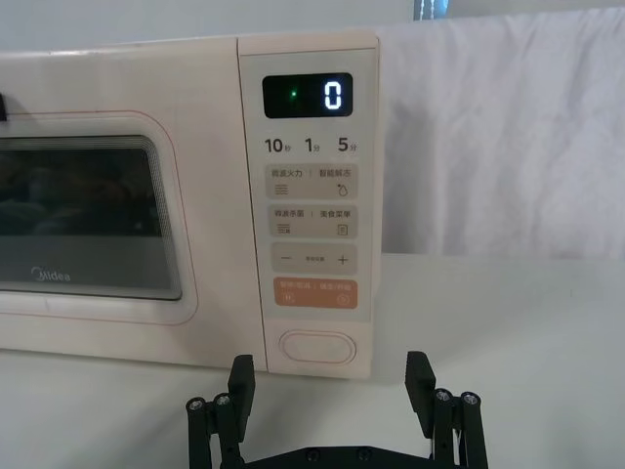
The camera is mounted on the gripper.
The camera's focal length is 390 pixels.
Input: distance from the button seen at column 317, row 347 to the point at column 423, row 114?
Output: About 41.3 cm.
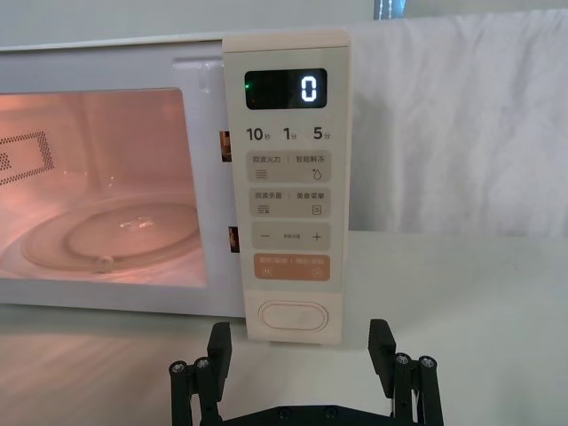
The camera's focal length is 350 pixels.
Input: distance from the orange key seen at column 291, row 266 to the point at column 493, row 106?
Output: About 46.1 cm.
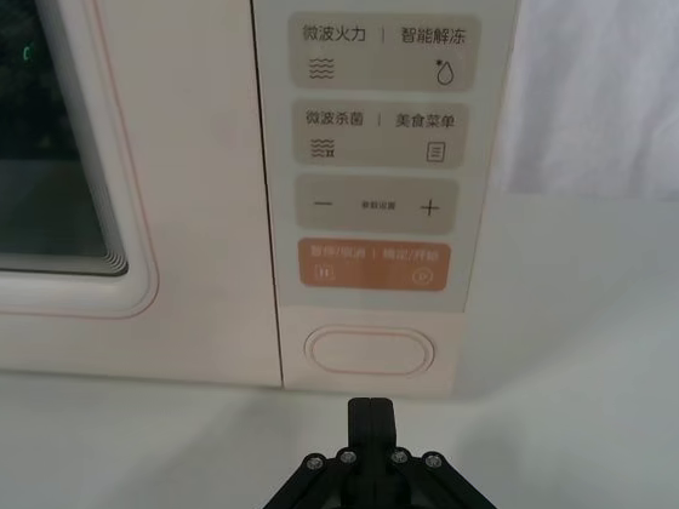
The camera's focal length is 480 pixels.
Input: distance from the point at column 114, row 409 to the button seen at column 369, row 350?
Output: About 13.1 cm.
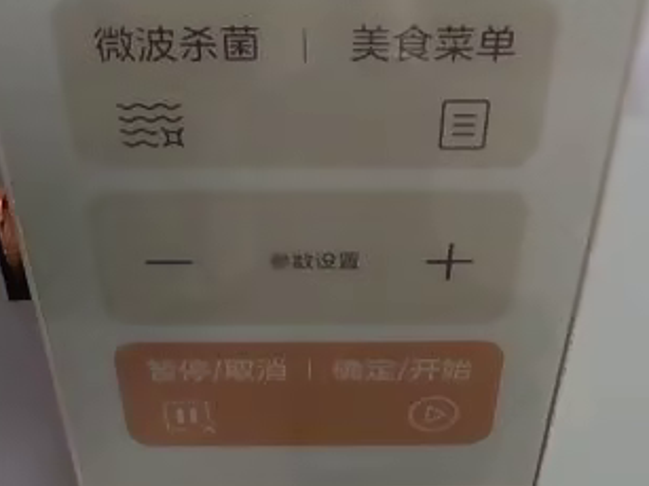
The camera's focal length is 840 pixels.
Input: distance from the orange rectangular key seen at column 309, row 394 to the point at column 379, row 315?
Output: About 1.9 cm.
